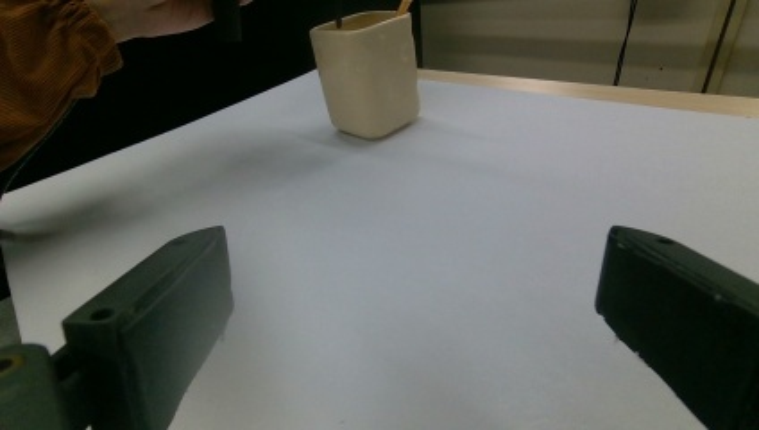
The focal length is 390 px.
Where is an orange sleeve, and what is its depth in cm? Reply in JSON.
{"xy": [49, 61], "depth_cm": 29.7}
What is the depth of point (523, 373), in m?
0.179
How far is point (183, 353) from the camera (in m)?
0.070
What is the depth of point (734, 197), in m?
0.249
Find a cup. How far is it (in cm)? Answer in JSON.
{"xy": [367, 76], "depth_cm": 36.5}
